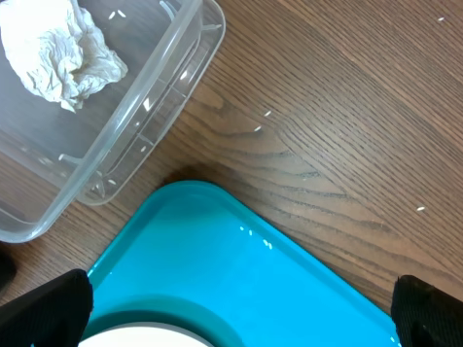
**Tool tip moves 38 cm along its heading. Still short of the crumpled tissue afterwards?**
Nope.

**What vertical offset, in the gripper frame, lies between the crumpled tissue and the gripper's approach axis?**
5.3 cm up.

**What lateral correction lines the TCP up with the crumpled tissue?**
12.4 cm left.

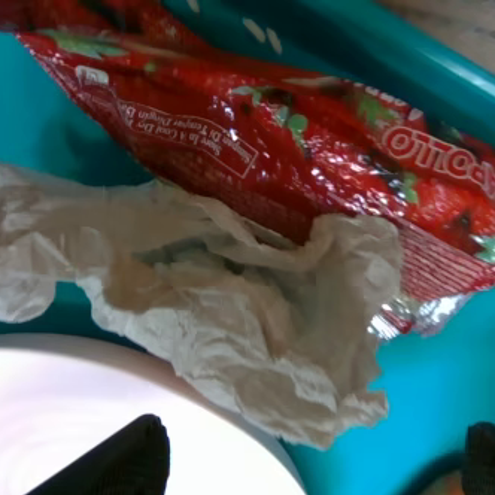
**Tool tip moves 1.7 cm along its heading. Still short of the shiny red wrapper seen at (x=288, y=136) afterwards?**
Yep.

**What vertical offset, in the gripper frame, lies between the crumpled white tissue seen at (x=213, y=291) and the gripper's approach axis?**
2.2 cm up.

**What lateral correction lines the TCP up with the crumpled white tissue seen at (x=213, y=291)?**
2.2 cm left.

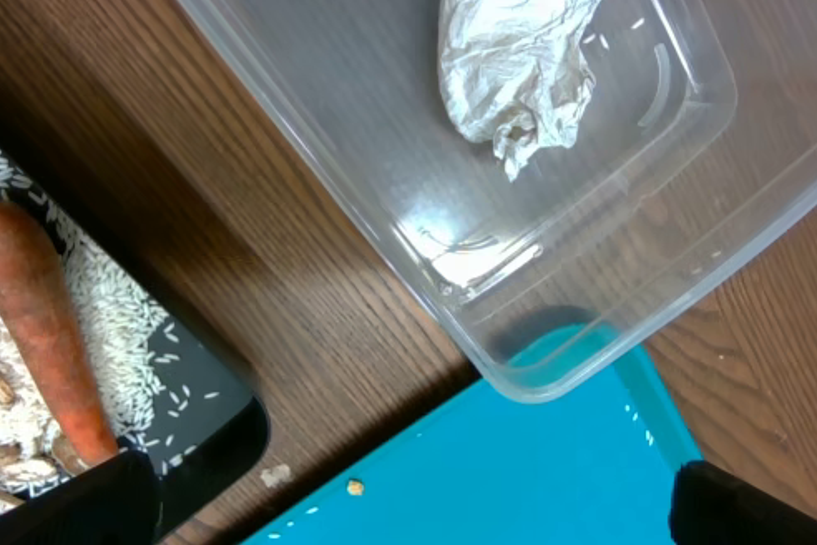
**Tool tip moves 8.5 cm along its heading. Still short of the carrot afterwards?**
Yep.

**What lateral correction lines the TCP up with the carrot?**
15.0 cm left.

